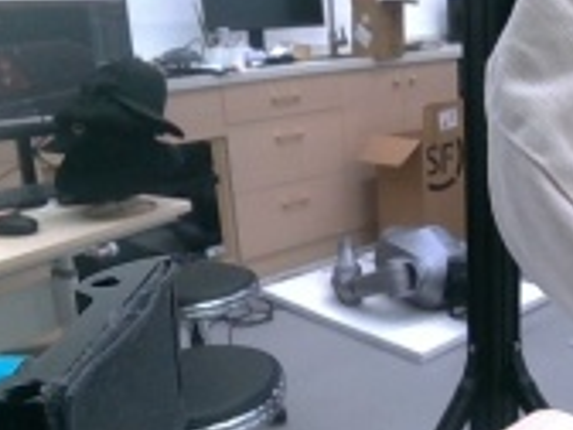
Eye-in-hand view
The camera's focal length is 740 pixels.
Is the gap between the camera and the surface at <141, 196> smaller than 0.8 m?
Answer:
no
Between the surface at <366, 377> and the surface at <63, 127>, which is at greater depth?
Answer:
the surface at <366, 377>
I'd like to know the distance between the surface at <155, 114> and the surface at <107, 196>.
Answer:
0.21 m
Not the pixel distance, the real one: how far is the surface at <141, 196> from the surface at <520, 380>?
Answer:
0.98 m
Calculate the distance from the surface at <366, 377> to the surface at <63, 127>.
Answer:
1.12 m
